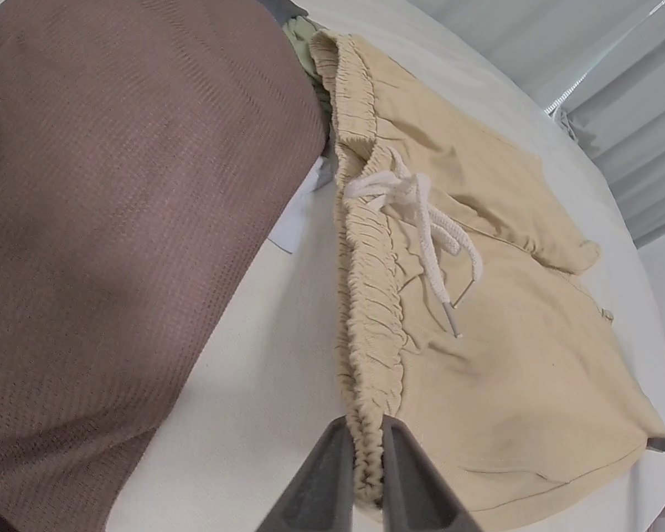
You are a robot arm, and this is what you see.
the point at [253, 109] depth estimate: 16.7 centimetres
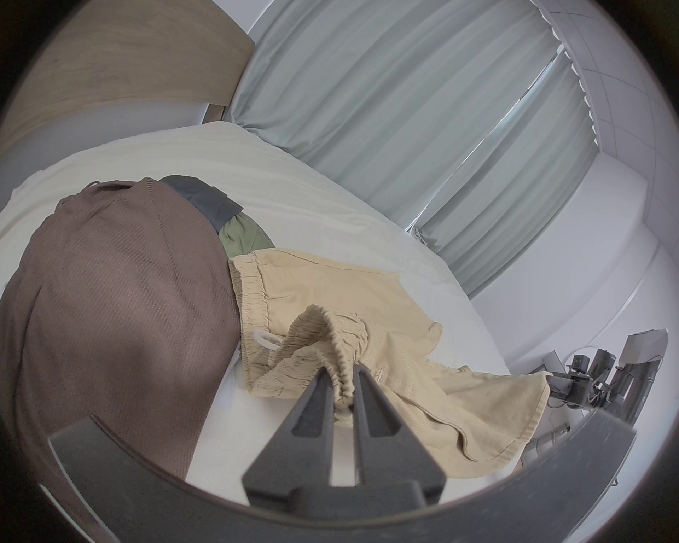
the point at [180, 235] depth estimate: 16.8 centimetres
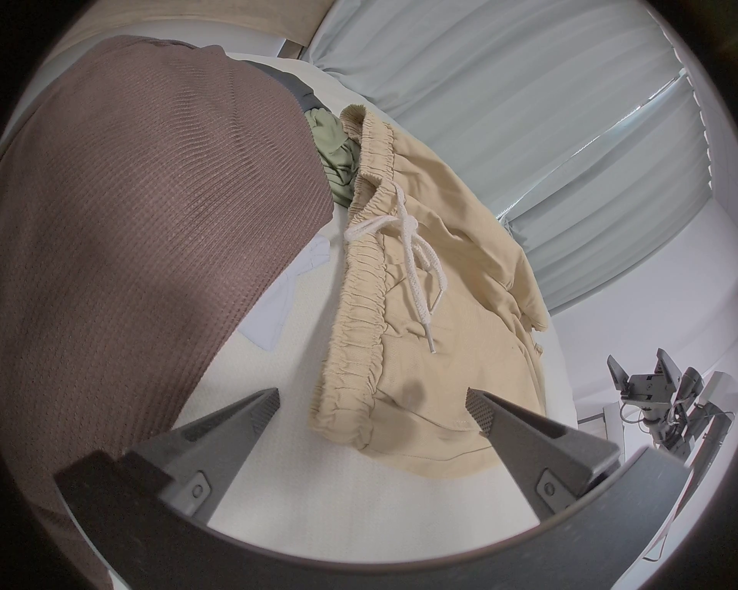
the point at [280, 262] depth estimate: 9.3 centimetres
